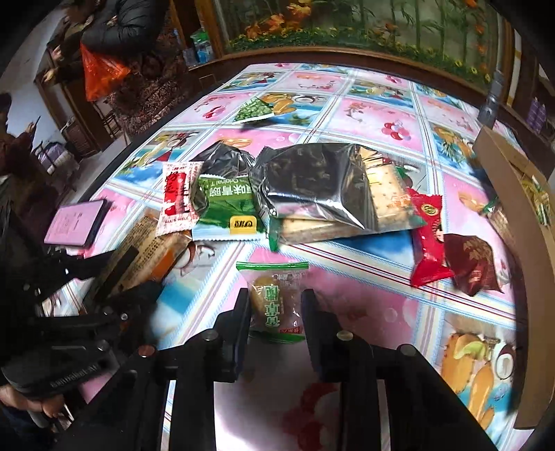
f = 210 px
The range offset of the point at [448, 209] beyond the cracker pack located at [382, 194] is 1 inch.
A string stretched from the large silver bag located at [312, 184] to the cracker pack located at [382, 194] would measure 2 inches.
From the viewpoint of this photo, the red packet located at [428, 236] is 5 inches away.
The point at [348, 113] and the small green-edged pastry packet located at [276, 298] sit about 11 inches from each other.
